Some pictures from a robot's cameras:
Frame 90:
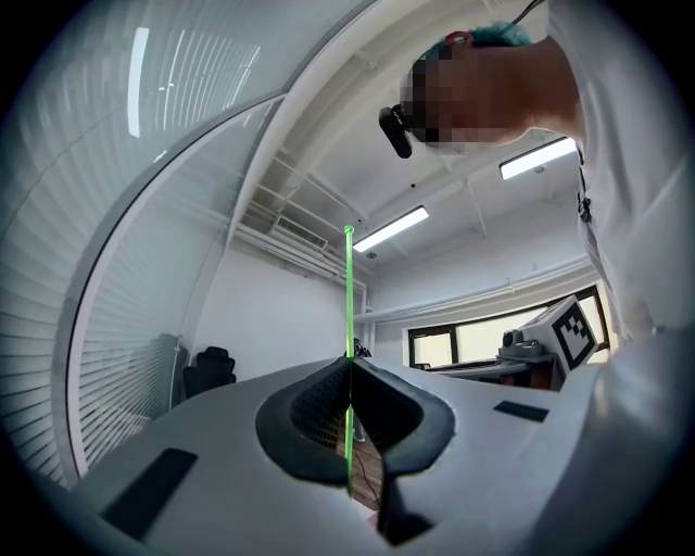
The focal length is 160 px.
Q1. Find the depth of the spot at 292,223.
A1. 2.29 meters

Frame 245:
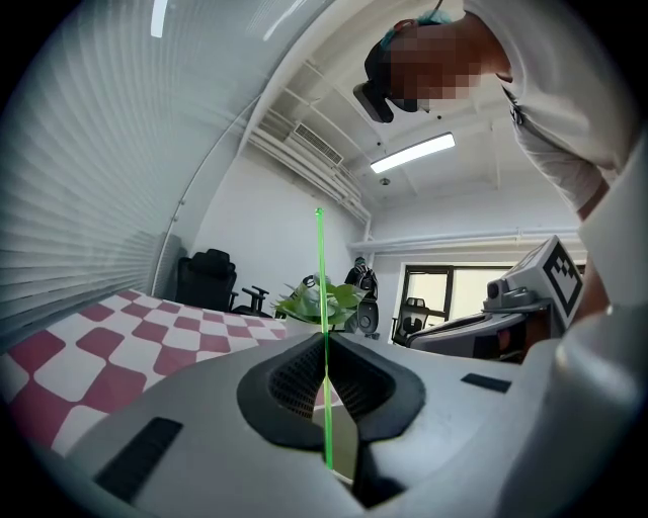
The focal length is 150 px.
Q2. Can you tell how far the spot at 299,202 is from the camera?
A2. 2.66 meters

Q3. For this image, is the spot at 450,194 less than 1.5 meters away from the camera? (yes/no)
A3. no

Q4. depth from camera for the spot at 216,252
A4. 1.72 meters

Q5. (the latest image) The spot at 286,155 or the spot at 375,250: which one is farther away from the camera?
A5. the spot at 375,250

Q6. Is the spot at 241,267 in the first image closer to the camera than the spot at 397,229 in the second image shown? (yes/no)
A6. yes

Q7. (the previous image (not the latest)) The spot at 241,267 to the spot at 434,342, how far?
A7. 3.67 meters

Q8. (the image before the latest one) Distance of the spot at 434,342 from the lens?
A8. 2.80 meters

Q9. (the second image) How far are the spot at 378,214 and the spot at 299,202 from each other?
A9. 1.91 meters

